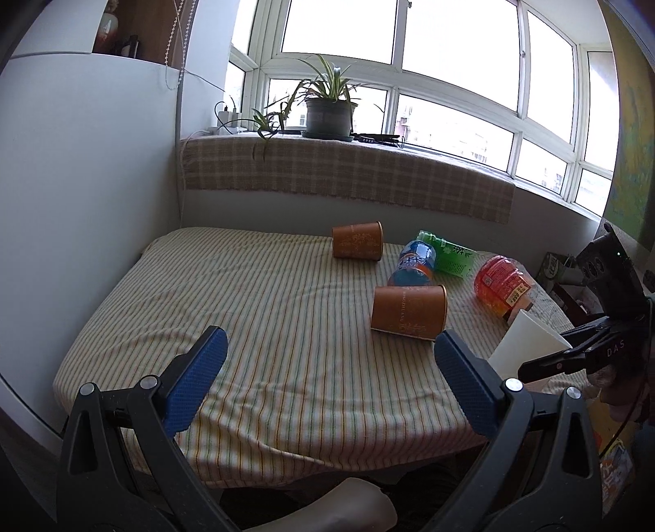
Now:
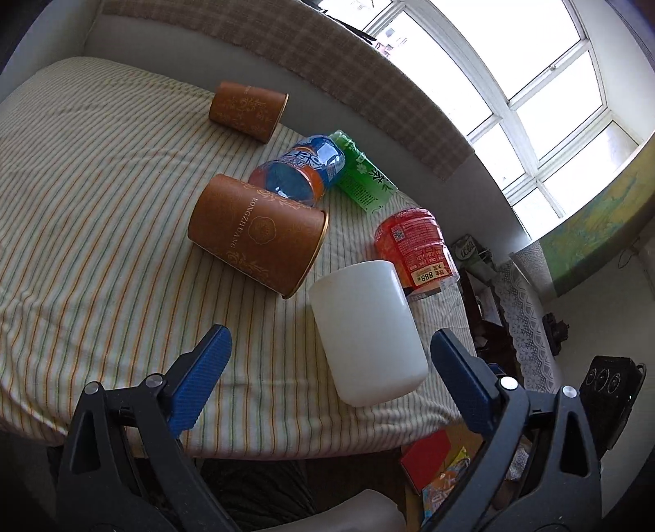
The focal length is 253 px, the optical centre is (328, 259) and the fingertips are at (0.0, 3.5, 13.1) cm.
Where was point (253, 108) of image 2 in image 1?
[363, 240]
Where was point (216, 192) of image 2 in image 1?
[382, 295]
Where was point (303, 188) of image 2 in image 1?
[423, 278]
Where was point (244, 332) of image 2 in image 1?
[420, 367]
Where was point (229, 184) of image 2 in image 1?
[385, 289]
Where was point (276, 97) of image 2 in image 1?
[373, 226]
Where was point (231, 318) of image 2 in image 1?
[410, 362]
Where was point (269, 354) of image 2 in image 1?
[438, 375]
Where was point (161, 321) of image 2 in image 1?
[371, 375]
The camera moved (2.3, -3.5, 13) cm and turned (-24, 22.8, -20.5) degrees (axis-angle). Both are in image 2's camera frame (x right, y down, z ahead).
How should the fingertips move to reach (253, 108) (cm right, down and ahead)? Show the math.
Same point in image 1: (363, 240)
Lens distortion: too large to triangulate
Estimated depth ≈ 23.7 cm
Right of the camera ≈ -8.4 cm
Down from the camera ≈ -16.9 cm
Offset = (right, down, depth) − fingertips = (-8.4, -16.9, 23.7) − (0.0, 3.5, 13.1) = (-8.4, -20.4, 10.6) cm
Between the fingers? no
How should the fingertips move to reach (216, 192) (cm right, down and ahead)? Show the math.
Same point in image 1: (382, 295)
Lens distortion: too large to triangulate
Estimated depth ≈ 14.3 cm
Right of the camera ≈ -7.0 cm
Down from the camera ≈ -4.2 cm
Offset = (right, down, depth) − fingertips = (-7.0, -4.2, 14.3) − (0.0, 3.5, 13.1) = (-7.0, -7.7, 1.2) cm
Between the fingers? no
